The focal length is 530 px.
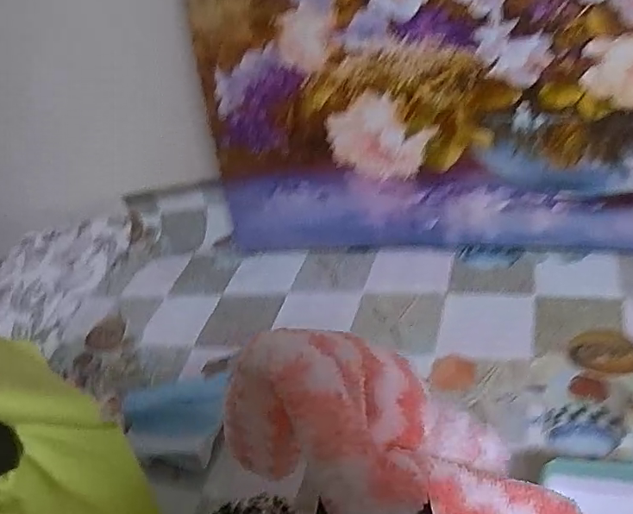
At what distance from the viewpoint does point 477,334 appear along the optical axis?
0.354 m

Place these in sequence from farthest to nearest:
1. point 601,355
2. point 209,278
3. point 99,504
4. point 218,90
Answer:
point 209,278
point 218,90
point 601,355
point 99,504

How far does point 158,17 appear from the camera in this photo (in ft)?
1.707

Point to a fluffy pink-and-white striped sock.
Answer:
(348, 434)

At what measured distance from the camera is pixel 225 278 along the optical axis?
1.624 ft

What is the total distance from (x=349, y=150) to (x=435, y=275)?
0.124 m

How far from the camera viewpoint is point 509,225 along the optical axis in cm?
40.5

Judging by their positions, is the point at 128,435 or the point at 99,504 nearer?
the point at 99,504

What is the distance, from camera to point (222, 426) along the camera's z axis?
35.4 centimetres

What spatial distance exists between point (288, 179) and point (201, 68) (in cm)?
13.1

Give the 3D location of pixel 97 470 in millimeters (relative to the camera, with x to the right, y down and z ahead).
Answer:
(-77, 69, 160)

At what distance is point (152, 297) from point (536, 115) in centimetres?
38.5

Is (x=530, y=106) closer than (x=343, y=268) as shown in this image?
Yes

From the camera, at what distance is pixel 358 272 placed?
1.455 feet

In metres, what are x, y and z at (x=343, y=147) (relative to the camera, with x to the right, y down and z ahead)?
(0.021, -0.091, 0.433)

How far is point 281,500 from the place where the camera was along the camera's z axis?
0.279 metres

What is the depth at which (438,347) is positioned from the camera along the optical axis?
35.6 centimetres

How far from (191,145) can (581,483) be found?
0.534 meters
